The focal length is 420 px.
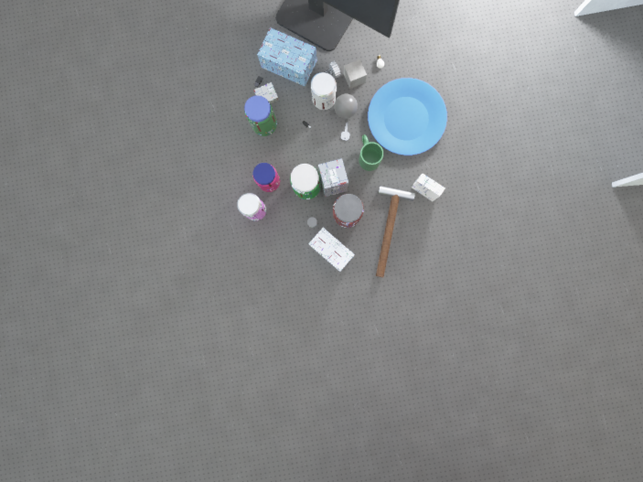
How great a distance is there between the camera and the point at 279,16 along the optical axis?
136.6cm

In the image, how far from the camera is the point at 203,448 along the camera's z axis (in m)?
1.277

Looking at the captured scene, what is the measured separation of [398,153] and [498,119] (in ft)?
1.119

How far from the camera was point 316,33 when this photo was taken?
53.51 inches

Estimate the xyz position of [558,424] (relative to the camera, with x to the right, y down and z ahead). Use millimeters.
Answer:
(715, 554, 1259)

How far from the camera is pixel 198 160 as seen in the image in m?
1.346

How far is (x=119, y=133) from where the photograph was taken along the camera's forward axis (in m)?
1.358

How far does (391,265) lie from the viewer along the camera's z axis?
1307mm

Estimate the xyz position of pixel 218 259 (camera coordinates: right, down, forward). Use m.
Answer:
(-0.320, 0.056, 1.320)

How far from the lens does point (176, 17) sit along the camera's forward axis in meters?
1.384

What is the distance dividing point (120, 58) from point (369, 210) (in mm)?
938

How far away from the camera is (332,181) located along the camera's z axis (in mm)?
1203

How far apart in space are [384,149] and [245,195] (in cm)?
46.2

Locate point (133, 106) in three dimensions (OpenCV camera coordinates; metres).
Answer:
(-0.596, -0.429, 1.364)

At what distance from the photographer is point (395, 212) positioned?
129.6 centimetres

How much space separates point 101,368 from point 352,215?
897 mm

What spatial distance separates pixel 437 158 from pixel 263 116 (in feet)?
1.807

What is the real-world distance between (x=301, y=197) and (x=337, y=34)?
1.777ft
